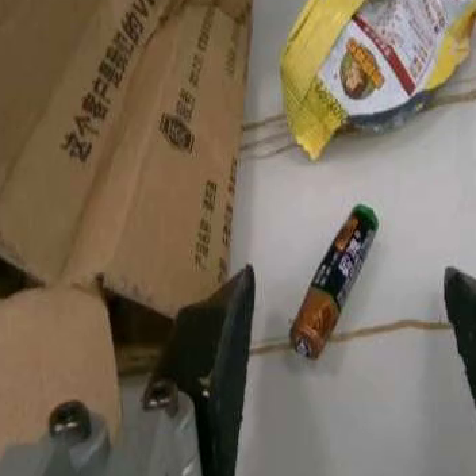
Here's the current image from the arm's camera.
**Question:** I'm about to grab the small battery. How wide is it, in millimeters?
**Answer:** 11 mm

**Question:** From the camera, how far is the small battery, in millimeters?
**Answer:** 130 mm

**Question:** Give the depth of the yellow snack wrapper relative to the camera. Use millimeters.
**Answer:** 166 mm

